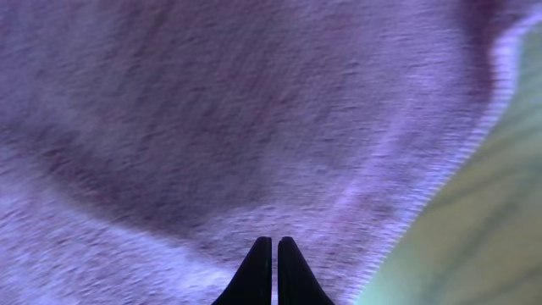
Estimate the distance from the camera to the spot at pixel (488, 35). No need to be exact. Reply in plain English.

It's roughly 4 inches from the lens.

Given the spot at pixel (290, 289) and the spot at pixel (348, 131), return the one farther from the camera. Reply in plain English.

It's the spot at pixel (348, 131).

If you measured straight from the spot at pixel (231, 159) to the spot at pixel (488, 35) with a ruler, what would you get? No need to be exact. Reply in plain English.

roughly 4 inches

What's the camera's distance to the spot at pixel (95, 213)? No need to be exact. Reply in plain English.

Looks like 4 inches.

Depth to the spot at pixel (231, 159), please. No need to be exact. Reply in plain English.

It's roughly 4 inches from the lens.

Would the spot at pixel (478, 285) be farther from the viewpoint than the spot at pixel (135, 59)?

yes

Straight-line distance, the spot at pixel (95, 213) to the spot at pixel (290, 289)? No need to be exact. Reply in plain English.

Around 3 inches, point to point.

